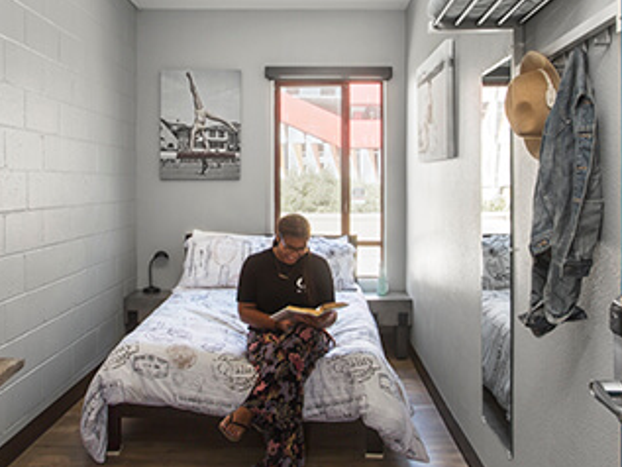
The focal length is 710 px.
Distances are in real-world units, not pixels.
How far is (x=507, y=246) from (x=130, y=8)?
3.53 meters

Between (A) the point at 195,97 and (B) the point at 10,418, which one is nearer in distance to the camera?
(B) the point at 10,418

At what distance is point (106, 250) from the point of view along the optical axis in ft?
14.7

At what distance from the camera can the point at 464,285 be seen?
3541 mm

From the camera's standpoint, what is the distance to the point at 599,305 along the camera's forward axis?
1.83 m

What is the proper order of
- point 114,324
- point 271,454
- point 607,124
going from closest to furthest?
point 607,124, point 271,454, point 114,324

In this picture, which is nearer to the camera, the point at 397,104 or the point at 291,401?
the point at 291,401

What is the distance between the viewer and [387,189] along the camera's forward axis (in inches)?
216

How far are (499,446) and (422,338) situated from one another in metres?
1.93

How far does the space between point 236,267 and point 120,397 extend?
6.05ft

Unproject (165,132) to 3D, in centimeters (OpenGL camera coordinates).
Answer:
(-109, 76, -526)

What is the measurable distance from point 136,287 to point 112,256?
0.67 metres

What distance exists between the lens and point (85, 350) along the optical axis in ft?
13.3

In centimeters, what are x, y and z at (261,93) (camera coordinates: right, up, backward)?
(-38, 105, -537)

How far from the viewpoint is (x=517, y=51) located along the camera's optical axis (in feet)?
8.15

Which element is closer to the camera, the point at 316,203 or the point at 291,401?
the point at 291,401

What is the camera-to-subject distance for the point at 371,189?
18.3ft

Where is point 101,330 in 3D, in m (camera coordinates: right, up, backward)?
(-1.33, -0.62, -4.37)

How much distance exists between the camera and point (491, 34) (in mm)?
2903

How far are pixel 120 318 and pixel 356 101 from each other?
241cm

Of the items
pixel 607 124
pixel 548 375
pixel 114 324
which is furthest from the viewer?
pixel 114 324

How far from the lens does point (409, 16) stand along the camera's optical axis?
527cm

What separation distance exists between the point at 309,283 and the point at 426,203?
155 centimetres
